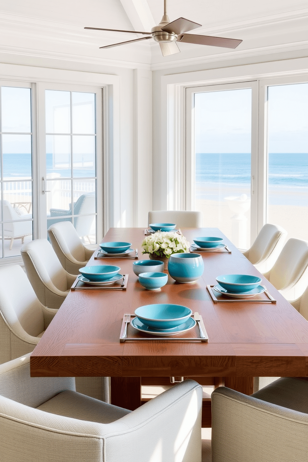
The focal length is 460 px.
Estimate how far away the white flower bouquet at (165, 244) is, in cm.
227.0
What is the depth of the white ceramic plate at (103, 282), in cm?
208.4
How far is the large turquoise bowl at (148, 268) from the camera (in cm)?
212.1
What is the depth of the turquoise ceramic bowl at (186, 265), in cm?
204.5
